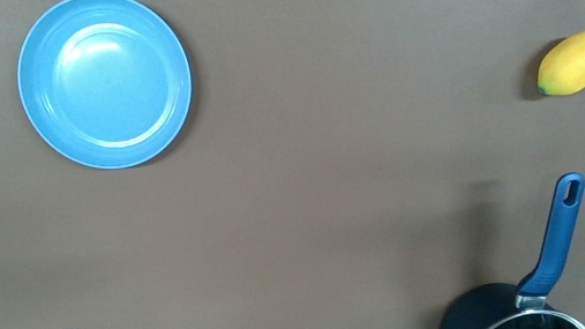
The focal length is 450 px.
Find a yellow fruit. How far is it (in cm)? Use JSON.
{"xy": [570, 67], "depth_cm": 50.3}
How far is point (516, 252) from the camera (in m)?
0.602
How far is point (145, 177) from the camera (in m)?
0.566
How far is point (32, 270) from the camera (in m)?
0.594
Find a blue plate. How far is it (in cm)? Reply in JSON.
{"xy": [103, 67], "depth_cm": 53.0}
